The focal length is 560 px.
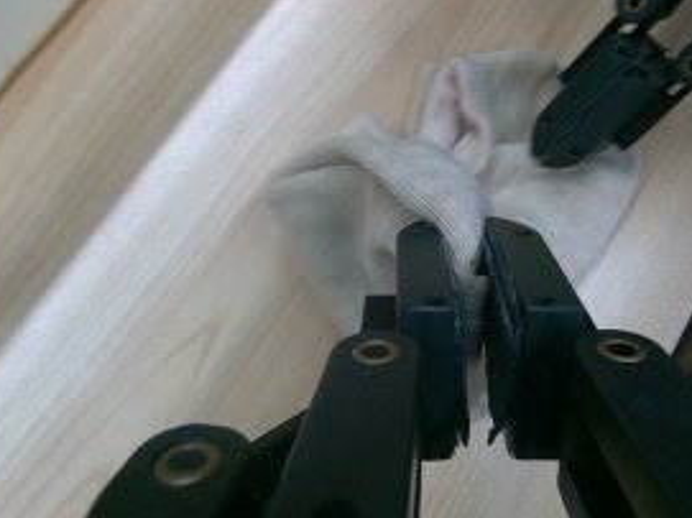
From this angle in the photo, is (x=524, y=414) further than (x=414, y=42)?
No

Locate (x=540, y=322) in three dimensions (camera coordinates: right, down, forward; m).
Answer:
(0.027, 0.009, 0.074)

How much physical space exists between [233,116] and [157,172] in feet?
0.092

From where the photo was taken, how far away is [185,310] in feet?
0.549

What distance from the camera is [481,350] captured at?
3.89 inches

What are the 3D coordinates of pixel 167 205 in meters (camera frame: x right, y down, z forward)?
(-0.052, -0.016, 0.172)

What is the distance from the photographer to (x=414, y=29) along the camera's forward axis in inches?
7.16

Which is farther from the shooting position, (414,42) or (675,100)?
(414,42)

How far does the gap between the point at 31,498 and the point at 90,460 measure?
0.017 metres

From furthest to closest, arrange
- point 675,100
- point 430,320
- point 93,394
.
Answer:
1. point 93,394
2. point 675,100
3. point 430,320

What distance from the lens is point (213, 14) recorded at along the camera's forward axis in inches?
7.15

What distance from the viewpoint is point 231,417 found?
0.534ft

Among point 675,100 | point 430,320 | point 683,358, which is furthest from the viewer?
point 683,358

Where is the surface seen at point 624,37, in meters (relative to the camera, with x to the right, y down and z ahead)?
(0.069, -0.055, 0.130)

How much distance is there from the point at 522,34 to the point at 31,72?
0.152m

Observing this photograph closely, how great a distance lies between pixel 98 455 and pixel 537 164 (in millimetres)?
150

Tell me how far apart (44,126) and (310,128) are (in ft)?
0.249

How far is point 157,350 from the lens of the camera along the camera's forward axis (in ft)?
0.543

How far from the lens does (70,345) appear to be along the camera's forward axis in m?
0.166

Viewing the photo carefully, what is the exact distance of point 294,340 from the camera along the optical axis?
16.6cm

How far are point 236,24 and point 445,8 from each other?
0.067 metres

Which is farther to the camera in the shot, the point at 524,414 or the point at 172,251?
the point at 172,251

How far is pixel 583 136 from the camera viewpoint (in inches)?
5.72
